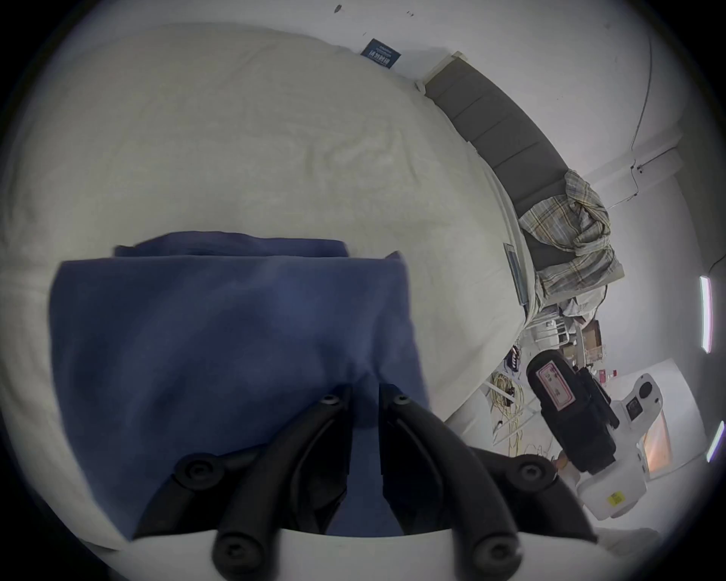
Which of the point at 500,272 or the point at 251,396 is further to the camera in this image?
the point at 500,272

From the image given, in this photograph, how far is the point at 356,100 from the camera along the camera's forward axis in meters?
0.29

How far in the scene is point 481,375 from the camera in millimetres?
264

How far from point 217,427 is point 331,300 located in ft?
0.34

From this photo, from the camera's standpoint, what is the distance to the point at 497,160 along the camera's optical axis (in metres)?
0.59

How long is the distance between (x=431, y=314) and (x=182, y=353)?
0.723ft

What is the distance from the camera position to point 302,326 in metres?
0.13

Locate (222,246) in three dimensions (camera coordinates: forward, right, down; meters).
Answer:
(0.117, -0.090, -0.029)

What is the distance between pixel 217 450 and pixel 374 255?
194 millimetres

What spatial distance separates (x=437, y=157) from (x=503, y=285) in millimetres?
308

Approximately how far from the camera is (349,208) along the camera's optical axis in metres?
0.20

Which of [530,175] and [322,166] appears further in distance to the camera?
[530,175]

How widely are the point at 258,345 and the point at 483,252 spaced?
0.40 m

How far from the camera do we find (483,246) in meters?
0.38

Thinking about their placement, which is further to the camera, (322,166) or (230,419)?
(322,166)

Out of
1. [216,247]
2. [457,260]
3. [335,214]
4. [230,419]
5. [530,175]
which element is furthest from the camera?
[530,175]

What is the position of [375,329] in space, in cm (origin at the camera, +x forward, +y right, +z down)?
(14.8, 0.8, 2.6)

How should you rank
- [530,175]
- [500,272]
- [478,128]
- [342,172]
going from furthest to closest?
[478,128], [530,175], [500,272], [342,172]

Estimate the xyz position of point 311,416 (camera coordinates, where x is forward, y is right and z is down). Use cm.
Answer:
(7.3, -2.0, 4.9)

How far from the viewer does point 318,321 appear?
0.13 meters

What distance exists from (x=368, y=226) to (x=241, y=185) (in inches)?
4.93

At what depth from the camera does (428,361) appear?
204 mm

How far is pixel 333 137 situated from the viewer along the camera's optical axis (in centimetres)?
22.0
